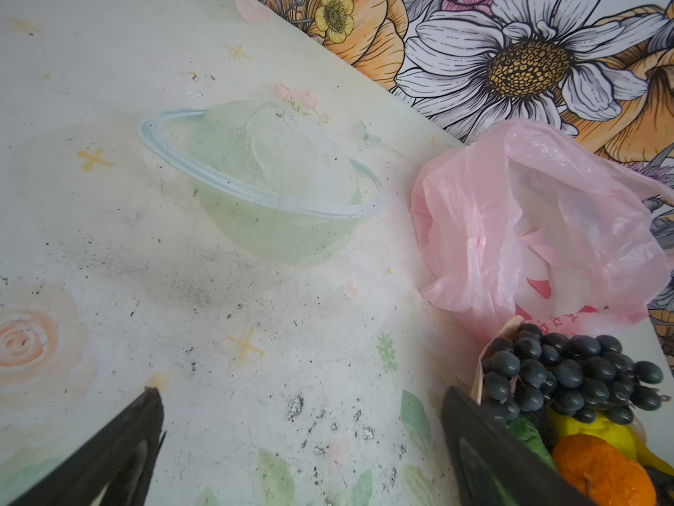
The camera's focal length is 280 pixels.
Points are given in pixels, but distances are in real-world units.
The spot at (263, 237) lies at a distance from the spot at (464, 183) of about 22.7 cm.
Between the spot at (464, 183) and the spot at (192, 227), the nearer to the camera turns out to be the spot at (192, 227).
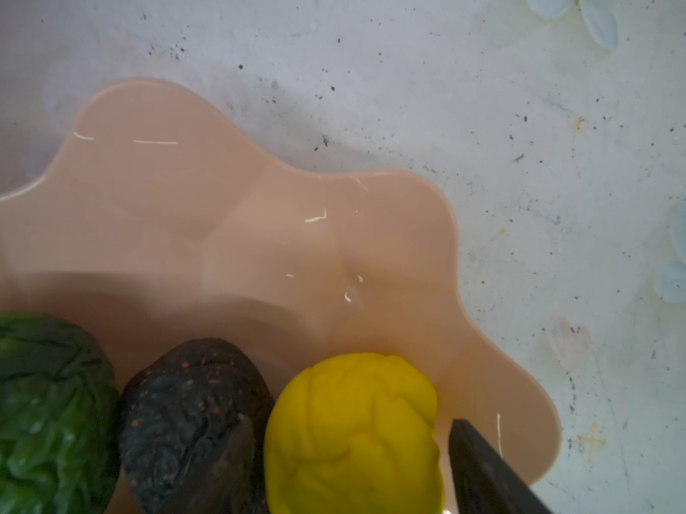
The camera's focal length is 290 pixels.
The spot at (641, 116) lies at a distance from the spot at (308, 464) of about 32.9 cm.
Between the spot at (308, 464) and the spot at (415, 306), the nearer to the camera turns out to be the spot at (308, 464).
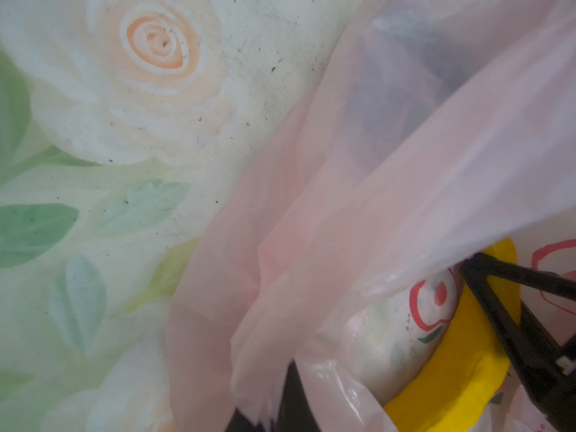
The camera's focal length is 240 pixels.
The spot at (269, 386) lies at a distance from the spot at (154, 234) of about 8.0 cm.
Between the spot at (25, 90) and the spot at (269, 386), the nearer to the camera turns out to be the spot at (269, 386).
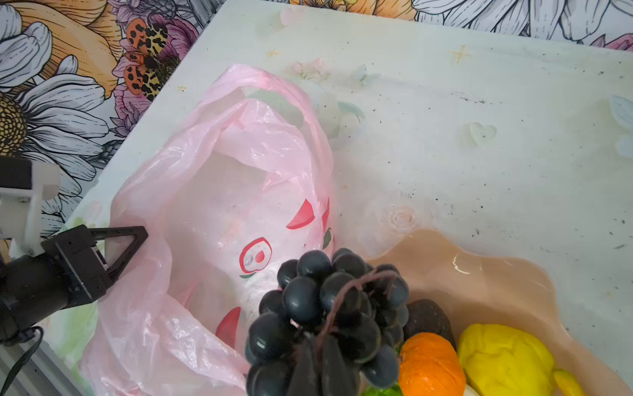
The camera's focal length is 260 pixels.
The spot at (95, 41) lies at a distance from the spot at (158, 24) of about 13.3 cm.
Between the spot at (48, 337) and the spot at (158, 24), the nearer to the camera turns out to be the spot at (48, 337).
